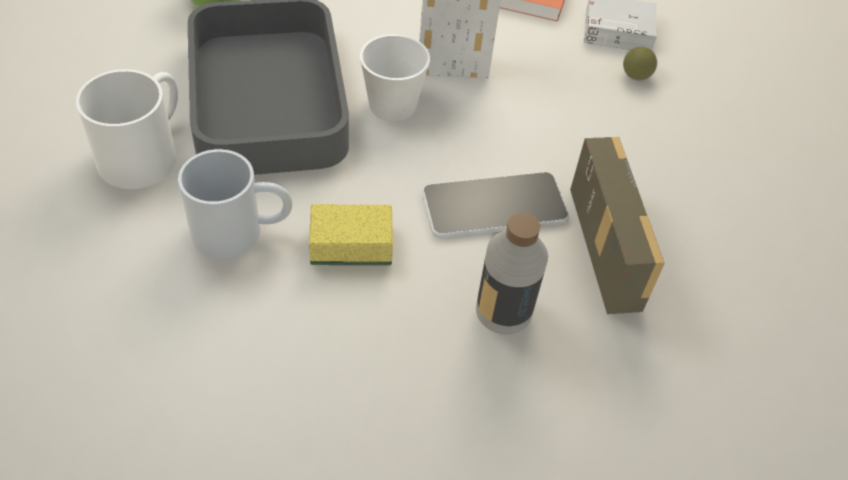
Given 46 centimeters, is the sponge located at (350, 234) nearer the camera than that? no
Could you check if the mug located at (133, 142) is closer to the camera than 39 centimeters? no
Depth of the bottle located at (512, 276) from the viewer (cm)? 82.1
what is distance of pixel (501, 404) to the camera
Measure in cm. 84.6
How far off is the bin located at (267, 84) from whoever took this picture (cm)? 109.9
